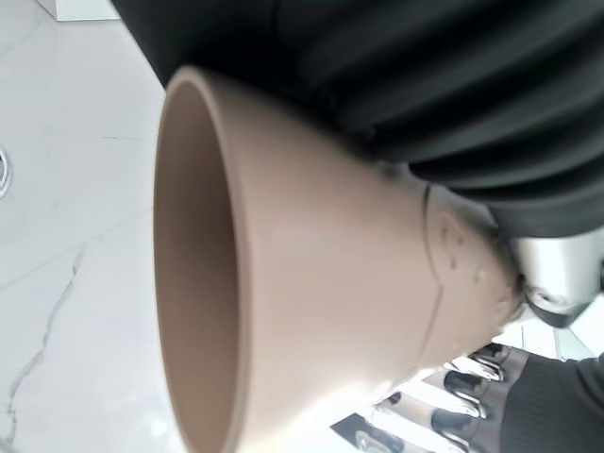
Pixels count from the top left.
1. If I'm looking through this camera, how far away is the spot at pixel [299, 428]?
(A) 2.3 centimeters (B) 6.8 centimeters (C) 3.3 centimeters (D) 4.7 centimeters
B
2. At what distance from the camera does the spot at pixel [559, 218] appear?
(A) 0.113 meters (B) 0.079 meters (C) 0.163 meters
B
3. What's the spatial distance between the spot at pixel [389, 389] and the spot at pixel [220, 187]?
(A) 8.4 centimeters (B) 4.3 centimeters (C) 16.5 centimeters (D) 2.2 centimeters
A
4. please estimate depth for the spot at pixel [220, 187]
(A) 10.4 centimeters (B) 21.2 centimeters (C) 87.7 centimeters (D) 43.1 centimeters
A
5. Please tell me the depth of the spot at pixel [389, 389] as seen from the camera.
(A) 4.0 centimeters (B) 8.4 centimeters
B
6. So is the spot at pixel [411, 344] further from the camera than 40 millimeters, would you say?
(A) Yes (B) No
A
